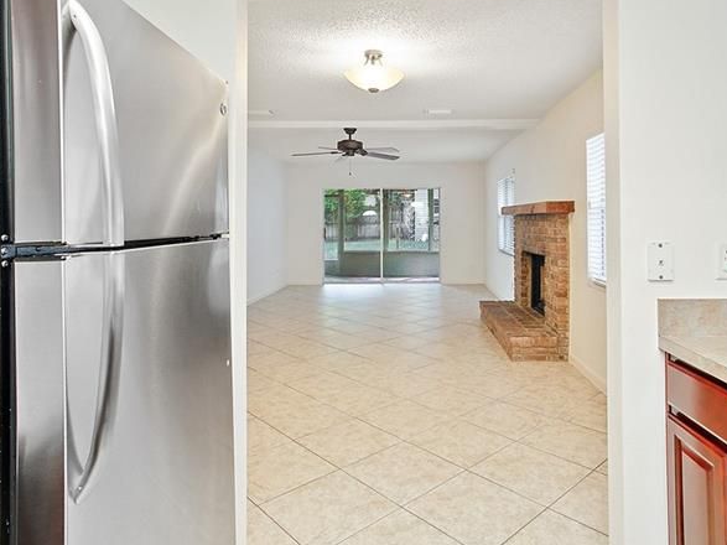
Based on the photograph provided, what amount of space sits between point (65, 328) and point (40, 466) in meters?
0.25

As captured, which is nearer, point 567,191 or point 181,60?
point 181,60

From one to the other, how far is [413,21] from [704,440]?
8.01ft

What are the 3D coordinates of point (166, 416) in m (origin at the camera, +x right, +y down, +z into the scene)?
(-0.46, 0.34, 1.17)

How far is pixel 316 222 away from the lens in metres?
9.74

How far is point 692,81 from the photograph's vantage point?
1434 mm

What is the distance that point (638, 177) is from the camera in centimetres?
147

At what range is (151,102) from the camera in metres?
1.07

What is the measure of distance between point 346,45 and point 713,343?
105 inches

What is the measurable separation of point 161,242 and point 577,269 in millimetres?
3674

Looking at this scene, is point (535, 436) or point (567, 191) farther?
point (567, 191)

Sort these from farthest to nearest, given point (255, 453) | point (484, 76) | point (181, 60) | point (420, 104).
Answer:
point (420, 104), point (484, 76), point (255, 453), point (181, 60)

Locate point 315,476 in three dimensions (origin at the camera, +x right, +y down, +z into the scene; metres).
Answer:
(-0.24, 1.04, 2.50)

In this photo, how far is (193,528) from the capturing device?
1314mm

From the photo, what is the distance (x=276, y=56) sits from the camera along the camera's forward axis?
3.26m

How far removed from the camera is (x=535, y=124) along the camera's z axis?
503 cm

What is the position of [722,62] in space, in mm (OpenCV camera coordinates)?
(1193, -697, 1419)

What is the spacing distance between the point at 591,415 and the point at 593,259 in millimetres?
1248

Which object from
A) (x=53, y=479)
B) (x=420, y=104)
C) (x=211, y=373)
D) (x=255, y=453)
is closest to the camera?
(x=53, y=479)

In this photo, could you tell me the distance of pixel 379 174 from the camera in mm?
9400

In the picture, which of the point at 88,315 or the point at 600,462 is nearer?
the point at 88,315

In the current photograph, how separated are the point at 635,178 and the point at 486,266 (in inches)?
317

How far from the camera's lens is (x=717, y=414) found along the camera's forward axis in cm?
122
